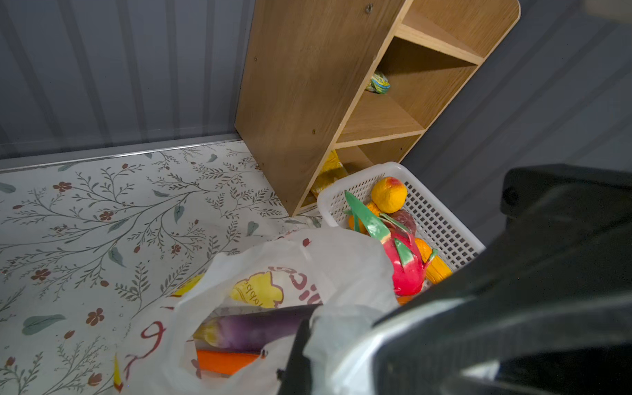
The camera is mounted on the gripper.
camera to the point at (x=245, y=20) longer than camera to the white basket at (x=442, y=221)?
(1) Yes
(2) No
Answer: 2
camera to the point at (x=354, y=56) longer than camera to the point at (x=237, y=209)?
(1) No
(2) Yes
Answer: 1
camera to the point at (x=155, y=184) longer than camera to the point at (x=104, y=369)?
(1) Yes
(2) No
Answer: 1
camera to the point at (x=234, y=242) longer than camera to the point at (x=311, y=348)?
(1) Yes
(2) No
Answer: 1
